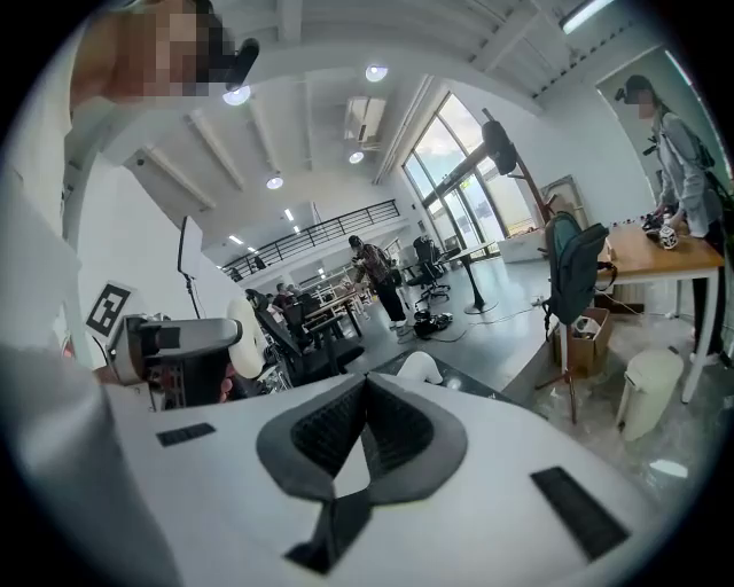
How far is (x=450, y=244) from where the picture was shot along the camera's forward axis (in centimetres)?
546.3

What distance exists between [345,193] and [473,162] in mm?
4686

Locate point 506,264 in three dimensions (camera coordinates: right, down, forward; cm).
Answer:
(299.5, -56.0, 309.9)

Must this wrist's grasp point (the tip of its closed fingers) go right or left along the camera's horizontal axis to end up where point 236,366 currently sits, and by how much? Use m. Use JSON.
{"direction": "left", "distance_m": 0.119}

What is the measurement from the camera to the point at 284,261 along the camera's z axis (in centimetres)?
585.4

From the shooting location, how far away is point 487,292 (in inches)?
87.90

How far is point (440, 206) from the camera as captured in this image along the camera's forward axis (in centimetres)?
518.5

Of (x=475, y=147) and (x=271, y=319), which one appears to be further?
(x=475, y=147)

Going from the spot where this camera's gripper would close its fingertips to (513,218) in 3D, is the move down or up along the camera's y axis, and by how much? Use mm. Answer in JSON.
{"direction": "up", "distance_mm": 1741}

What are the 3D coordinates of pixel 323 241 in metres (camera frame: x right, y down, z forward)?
(-1.595, -1.848, 6.285)

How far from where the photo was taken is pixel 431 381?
0.40 metres

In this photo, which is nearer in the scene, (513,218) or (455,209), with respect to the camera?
(513,218)

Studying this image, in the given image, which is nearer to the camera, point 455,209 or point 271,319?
point 271,319

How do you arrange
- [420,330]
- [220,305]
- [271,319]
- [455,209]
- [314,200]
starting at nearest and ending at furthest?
1. [271,319]
2. [420,330]
3. [220,305]
4. [455,209]
5. [314,200]

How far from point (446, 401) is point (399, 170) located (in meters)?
7.39

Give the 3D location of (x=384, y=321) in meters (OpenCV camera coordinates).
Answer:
(0.351, 0.598, 3.267)

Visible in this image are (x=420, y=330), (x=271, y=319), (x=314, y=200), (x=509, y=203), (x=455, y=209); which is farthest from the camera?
(x=314, y=200)

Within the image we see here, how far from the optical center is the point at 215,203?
518.3 cm

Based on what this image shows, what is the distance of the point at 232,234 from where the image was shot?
568.5 cm

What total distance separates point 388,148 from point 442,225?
10.642ft

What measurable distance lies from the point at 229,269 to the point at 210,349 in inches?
304.44

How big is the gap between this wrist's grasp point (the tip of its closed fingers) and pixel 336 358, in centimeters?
113.0

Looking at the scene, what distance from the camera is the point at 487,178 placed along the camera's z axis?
10.848 feet

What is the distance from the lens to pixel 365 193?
658.6cm

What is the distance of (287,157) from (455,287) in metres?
6.85

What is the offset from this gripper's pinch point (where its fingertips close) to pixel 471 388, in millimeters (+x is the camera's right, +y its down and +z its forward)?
(242, 165, 215)

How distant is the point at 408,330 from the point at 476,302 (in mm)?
964
